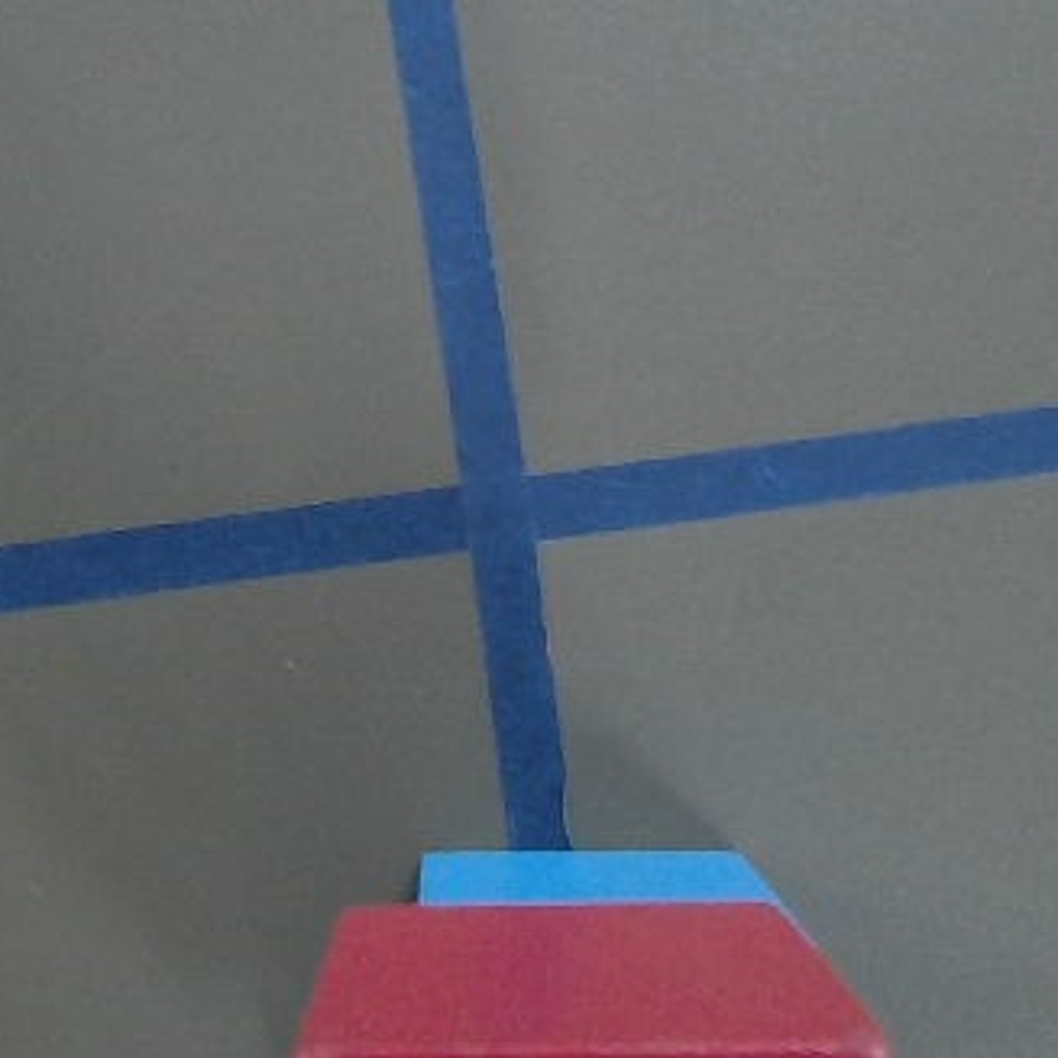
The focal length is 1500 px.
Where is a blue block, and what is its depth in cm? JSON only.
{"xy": [457, 875], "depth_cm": 21.7}
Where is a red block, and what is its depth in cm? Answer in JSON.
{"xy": [509, 1046], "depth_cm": 13.1}
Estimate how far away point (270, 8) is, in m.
0.230
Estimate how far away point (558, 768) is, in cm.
22.6
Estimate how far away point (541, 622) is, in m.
0.227
